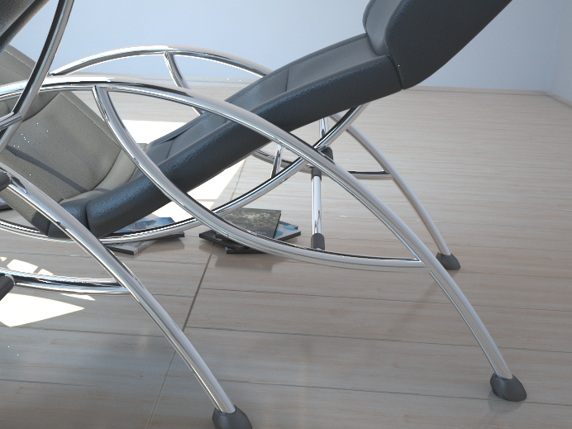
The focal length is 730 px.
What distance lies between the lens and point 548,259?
251 cm

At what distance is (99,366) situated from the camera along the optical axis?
1.68 meters

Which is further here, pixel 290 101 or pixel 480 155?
pixel 480 155

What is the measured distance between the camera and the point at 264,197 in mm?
3051

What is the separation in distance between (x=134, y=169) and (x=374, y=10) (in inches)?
31.7

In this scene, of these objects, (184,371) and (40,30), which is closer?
(184,371)

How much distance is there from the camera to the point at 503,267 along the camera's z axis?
7.92ft

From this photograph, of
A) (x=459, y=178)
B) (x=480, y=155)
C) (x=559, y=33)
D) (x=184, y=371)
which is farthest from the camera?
(x=559, y=33)

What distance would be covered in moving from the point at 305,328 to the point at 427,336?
12.4 inches

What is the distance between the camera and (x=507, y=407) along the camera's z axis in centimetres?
162

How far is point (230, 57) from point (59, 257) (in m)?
0.83

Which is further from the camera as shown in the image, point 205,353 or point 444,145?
point 444,145

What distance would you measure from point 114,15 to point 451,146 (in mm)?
3391

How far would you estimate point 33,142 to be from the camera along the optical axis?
183 cm

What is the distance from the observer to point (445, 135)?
14.6ft

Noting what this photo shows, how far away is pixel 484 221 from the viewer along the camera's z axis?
113 inches

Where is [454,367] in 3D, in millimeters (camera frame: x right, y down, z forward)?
(399, 363, 1774)

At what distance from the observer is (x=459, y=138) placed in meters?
4.39

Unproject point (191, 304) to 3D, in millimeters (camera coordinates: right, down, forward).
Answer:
(-263, 250, 2027)

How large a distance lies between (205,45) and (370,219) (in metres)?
3.83

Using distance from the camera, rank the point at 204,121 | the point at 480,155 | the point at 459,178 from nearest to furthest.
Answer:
the point at 204,121
the point at 459,178
the point at 480,155

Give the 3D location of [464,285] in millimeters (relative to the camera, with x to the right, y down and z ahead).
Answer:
(540, 214, 2254)

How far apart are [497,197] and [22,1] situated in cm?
259
